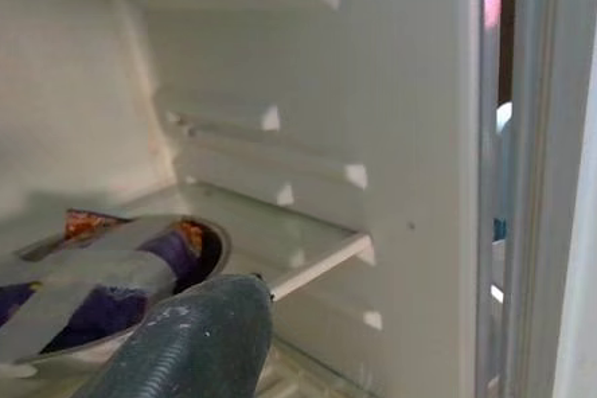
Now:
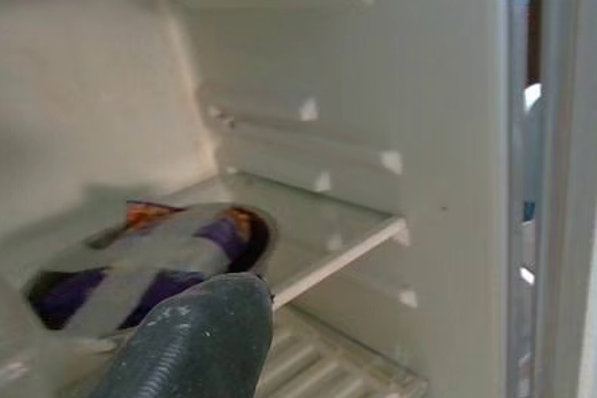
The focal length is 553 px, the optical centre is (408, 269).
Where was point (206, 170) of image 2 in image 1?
[163, 179]
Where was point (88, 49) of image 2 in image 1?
[33, 46]
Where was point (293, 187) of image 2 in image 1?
[254, 200]
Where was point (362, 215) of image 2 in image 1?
[326, 231]
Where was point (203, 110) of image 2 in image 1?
[161, 117]
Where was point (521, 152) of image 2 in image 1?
[492, 168]
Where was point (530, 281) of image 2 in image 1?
[500, 300]
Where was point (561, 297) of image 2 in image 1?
[532, 321]
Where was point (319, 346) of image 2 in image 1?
[279, 367]
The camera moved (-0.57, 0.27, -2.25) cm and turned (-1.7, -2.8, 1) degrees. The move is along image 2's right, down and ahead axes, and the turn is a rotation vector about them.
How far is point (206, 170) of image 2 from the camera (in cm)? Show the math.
Same point in image 1: (163, 179)
Lens distortion: small
Corrected for the turn = (163, 179) rotated by (1.7, 2.8, -1) degrees = (192, 168)
Parallax in x = 192 - 206 = -14 px
Pixels from centre = 192 - 408 = -216 px
Depth = (focal length × move right - pixels from centre × move ahead) / parallax = (553 × (-0.57) - (-216) × (-2.25)) / (-14) = (-315.21 - 486) / (-14) = -801.21 / (-14) = 57.2 cm
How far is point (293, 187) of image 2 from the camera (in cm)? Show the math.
Same point in image 1: (254, 200)
Lens distortion: small
Corrected for the turn = (254, 200) rotated by (1.7, 2.8, -1) degrees = (281, 187)
Parallax in x = 281 - 293 = -12 px
Pixels from centre = 281 - 408 = -127 px
Depth = (focal length × move right - pixels from centre × move ahead) / parallax = (553 × (-0.57) - (-127) × (-2.25)) / (-12) = (-315.21 - 285.75) / (-12) = -600.96 / (-12) = 50.1 cm
